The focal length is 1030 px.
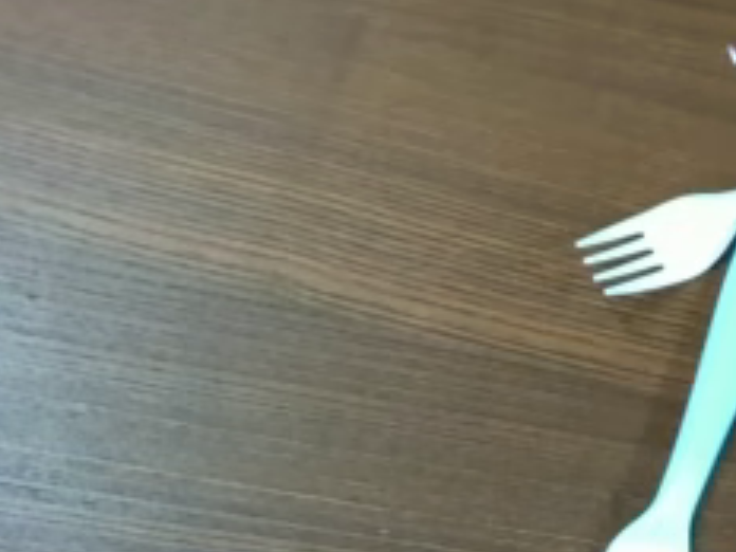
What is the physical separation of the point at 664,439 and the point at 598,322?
42mm

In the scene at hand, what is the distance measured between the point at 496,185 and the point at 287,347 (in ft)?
0.276

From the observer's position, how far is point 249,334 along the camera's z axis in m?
0.322

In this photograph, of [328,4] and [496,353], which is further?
[328,4]

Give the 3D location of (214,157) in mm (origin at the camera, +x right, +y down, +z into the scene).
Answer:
(-46, -37, 342)

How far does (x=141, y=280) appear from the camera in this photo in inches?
12.94

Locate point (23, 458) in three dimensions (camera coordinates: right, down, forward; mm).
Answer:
(-93, 51, 312)

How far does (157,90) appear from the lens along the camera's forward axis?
35.0 centimetres

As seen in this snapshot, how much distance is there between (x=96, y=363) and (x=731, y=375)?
0.189 metres

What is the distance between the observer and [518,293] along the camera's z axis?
324mm

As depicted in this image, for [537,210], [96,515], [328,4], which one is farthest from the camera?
[328,4]

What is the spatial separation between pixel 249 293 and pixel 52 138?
79 mm

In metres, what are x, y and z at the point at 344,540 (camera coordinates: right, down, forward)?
(-0.006, 0.076, 0.301)

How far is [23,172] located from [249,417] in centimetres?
10.3

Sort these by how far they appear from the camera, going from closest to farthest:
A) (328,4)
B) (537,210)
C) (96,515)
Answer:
(96,515) → (537,210) → (328,4)

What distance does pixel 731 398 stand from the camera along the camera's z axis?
30.5 cm

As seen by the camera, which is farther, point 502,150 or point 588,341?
point 502,150

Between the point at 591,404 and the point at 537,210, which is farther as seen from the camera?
the point at 537,210

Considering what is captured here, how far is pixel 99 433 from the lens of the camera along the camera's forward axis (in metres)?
0.314

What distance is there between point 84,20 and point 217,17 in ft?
0.135

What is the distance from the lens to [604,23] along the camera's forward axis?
1.167 ft

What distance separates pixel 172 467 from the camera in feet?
1.016

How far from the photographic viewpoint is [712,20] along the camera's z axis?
356 millimetres
